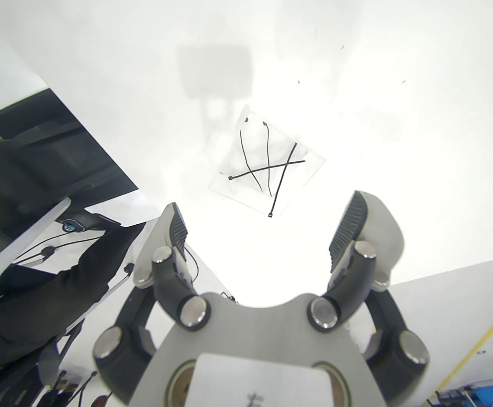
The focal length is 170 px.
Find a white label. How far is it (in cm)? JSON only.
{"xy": [221, 380], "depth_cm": 4.3}
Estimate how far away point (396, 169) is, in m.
0.23
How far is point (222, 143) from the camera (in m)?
0.20
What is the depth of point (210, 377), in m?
0.04
